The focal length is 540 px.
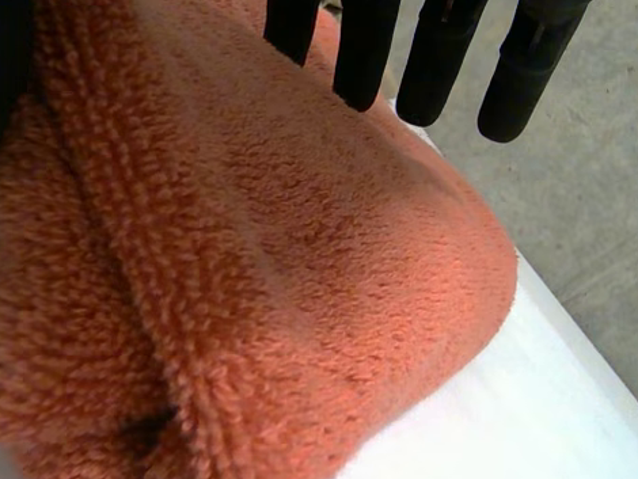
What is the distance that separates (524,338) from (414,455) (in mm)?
207

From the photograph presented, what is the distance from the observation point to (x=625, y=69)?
606 mm

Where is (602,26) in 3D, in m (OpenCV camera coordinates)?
(0.321, -0.243, 0.626)

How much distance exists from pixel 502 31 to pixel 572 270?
31.4 cm

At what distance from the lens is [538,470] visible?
0.22m

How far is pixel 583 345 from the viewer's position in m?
0.53

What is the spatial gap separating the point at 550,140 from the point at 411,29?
0.856ft

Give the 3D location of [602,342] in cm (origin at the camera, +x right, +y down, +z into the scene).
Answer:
(29.7, 10.9, 58.0)

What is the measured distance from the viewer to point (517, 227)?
64.7 cm

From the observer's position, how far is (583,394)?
0.36 m

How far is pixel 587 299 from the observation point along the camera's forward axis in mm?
595

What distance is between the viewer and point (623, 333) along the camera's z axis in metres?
0.57

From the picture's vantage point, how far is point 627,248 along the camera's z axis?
1.904ft

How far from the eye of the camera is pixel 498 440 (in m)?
0.21

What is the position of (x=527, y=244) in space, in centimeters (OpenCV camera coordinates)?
(24.1, 0.6, 63.7)
